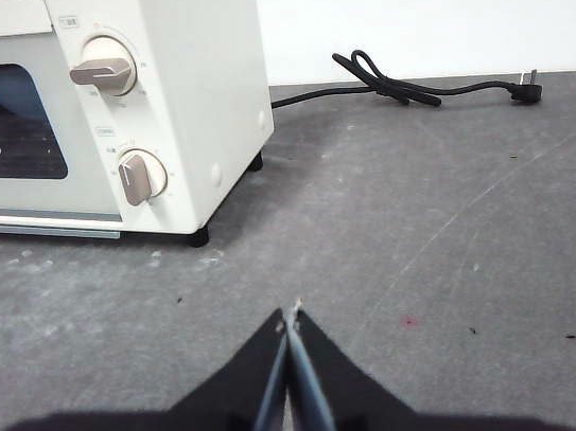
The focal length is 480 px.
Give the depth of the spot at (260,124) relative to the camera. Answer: Around 480 millimeters.
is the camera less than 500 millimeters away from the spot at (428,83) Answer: No.
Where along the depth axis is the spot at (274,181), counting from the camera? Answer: Around 486 millimeters.
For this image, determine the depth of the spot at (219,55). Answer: Around 377 millimeters.
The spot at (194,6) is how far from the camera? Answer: Around 337 millimeters.
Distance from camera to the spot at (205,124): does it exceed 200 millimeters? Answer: Yes.
